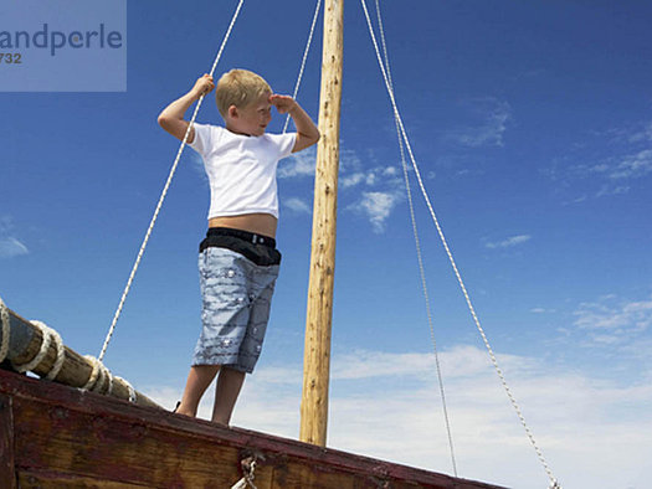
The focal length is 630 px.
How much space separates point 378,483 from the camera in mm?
3065

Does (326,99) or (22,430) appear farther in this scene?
(326,99)

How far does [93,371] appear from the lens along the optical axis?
96.7 inches

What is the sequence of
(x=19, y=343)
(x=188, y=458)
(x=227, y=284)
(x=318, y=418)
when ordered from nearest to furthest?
(x=19, y=343)
(x=188, y=458)
(x=227, y=284)
(x=318, y=418)

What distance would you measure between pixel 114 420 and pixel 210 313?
90 cm

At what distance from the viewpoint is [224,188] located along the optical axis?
3453 mm

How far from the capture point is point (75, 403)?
223 centimetres

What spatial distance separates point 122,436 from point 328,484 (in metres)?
1.02

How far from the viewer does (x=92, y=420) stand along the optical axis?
2.29 meters

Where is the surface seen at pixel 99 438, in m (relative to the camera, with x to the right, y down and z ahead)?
(-0.84, 0.72, 2.31)

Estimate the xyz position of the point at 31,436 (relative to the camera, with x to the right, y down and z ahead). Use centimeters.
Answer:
(-102, 66, 216)

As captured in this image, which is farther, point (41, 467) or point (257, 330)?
point (257, 330)

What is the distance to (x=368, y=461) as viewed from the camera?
120 inches

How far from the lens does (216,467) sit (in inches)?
102

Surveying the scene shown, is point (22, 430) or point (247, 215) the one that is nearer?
point (22, 430)

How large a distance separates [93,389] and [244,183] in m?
1.41

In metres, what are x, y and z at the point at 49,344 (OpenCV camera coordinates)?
(-0.97, 0.35, 2.19)

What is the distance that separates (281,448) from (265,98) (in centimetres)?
192

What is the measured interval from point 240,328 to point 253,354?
0.67 ft

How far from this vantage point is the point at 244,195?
3.40m

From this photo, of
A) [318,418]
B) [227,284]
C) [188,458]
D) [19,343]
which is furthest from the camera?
[318,418]

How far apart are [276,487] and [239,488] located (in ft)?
0.62

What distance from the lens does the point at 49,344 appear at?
2191mm
